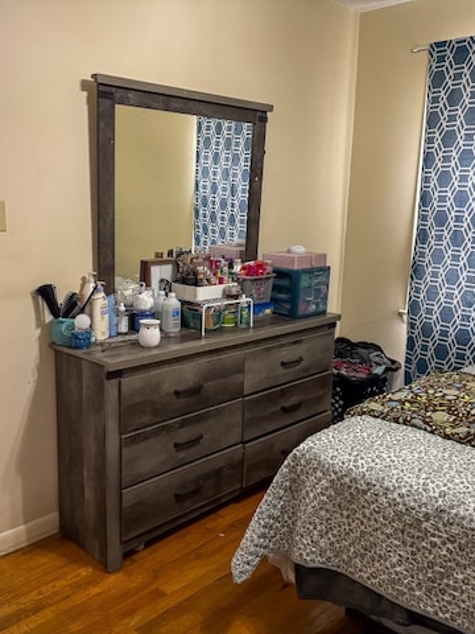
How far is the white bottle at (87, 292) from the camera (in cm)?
223.4
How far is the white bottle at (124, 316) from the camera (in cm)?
232.6
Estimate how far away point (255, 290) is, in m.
2.746
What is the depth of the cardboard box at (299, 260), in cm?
287.4
